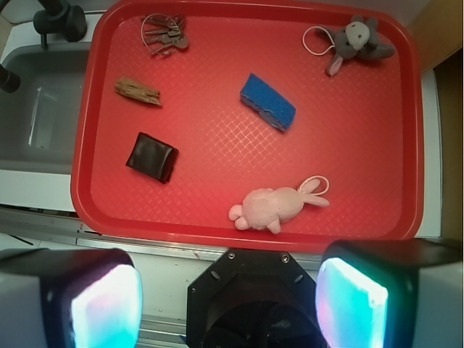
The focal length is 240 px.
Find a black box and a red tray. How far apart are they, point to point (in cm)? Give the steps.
Black box: pixel (152, 156), depth ≈ 26.6 cm
Red tray: pixel (405, 145), depth ≈ 27.7 cm
Offset across the image ≈ 30.2 cm
Depth offset = 27.7 - 26.6 = 1.1 cm
Straight-line distance = √(offset across the image² + depth offset²) = √(30.2² + 1.1²) = 30.2 cm
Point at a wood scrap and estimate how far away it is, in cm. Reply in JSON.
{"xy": [137, 92], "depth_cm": 28.1}
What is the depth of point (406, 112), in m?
0.279
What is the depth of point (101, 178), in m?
0.293
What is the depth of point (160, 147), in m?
0.266
